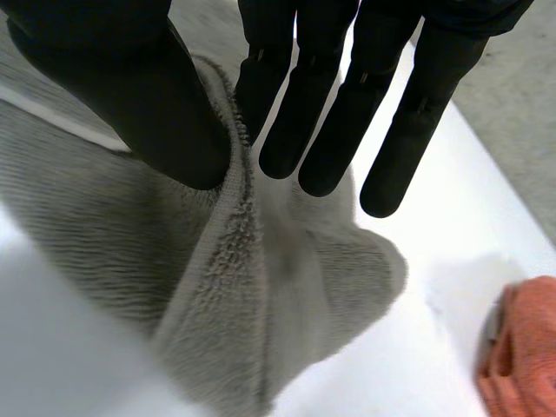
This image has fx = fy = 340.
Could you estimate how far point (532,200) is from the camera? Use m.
Estimated at 0.552 m.
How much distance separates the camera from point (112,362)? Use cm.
15.1 cm, roughly.
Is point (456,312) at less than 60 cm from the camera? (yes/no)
yes
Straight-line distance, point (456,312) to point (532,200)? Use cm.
Approximately 36.4 cm.
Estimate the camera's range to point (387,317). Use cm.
It's 26.1 cm away.
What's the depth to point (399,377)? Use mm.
Estimated at 248 mm.
